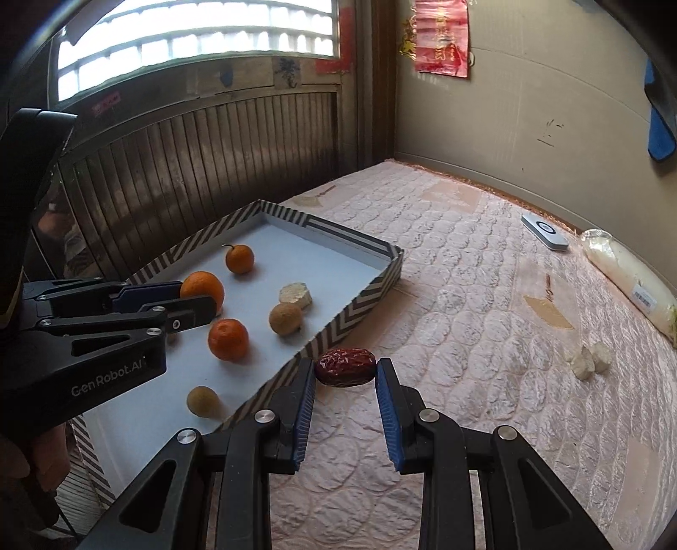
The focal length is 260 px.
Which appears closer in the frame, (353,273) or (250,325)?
(250,325)

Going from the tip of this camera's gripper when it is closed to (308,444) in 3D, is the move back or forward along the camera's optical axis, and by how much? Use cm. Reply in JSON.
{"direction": "forward", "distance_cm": 2.4}

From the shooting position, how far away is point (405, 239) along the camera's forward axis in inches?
12.68

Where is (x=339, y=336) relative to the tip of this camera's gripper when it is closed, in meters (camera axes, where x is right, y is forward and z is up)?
(-0.001, 0.074, 0.009)

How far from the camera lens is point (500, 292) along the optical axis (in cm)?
25.3

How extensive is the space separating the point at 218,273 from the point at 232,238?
0.07m

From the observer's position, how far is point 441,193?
0.45 m

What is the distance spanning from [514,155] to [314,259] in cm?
66.6

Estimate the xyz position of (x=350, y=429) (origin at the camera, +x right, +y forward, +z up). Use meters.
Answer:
(0.007, 0.161, -0.086)

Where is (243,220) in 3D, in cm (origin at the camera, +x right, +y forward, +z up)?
(-13.4, 33.1, 11.1)

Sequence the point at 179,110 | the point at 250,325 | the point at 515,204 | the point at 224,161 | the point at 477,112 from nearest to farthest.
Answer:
the point at 250,325 < the point at 179,110 < the point at 224,161 < the point at 515,204 < the point at 477,112

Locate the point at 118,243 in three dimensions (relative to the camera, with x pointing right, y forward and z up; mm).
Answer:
(-355, 300, 91)

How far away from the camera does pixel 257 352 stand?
205 millimetres

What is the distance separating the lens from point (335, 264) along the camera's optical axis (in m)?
0.28

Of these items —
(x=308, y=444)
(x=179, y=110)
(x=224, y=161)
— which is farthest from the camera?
(x=224, y=161)

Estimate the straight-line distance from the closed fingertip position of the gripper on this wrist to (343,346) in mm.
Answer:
80

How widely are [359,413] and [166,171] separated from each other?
17.42 inches

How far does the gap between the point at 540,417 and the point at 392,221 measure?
1.014 ft

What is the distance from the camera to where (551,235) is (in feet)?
1.06

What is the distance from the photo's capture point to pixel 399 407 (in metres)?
0.08

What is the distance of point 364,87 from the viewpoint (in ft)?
1.82

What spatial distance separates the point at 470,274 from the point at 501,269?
0.05m

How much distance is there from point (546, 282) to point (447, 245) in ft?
0.49

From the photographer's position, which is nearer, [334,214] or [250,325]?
[250,325]

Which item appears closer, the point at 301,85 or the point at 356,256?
the point at 356,256

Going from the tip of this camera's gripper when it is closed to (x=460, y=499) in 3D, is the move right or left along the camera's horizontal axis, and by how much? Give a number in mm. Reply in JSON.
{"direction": "right", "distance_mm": 27}

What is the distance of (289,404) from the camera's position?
8.6cm
